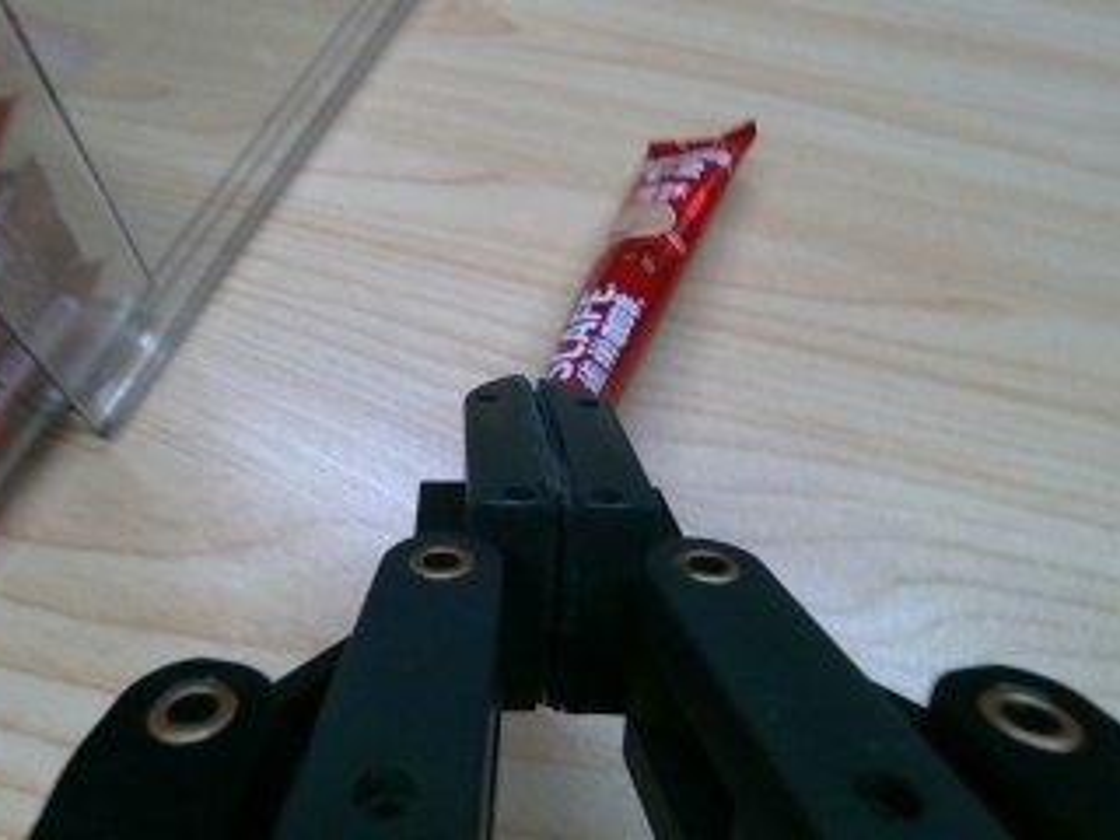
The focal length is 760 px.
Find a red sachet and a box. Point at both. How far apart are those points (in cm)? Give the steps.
Red sachet: pixel (638, 264), depth ≈ 15.7 cm
Box: pixel (85, 299), depth ≈ 13.7 cm
Difference across the image ≈ 10.5 cm
Depth difference = 15.7 - 13.7 = 2.0 cm
Total distance = sqrt(difference across the image^2 + depth difference^2) = sqrt(10.5^2 + 2.0^2) = 10.7 cm
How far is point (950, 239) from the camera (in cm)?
17.4
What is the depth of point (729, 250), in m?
0.173
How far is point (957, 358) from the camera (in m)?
0.156
